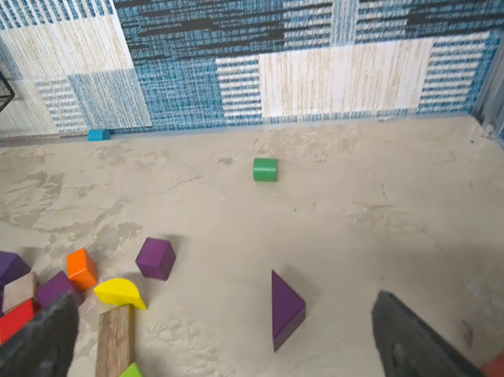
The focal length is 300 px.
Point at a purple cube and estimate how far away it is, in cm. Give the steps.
Position in the image: (155, 260)
Endpoints: (139, 252), (172, 265)
Apparent size = √((172 - 139)² + (265 - 252)²) = 35 px
Actual size ≈ 3.8 cm
Distance from the camera = focal length × actual size / apparent size = 300 × 3.8 / 35 = 32.6 cm
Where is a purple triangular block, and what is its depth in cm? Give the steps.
Position in the image: (289, 304)
Endpoints: (272, 310), (305, 310)
Apparent size = 305 - 272 = 33 px
Actual size ≈ 2.8 cm
Distance from the camera = focal length × actual size / apparent size = 300 × 2.8 / 33 = 25.5 cm
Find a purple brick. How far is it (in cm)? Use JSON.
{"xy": [7, 267], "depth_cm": 33.6}
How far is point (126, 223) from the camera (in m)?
0.395
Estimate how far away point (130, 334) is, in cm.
28.4
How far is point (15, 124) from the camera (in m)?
0.603
